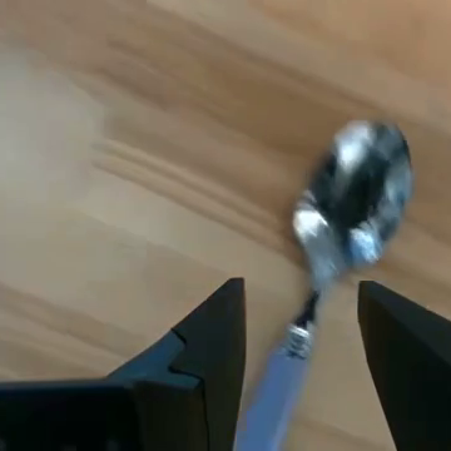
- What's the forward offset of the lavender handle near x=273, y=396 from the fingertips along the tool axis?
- approximately 2.1 centimetres
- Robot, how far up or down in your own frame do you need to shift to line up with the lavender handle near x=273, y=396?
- down by 5.4 centimetres
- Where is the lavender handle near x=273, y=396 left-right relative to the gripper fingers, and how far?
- left by 1.0 centimetres
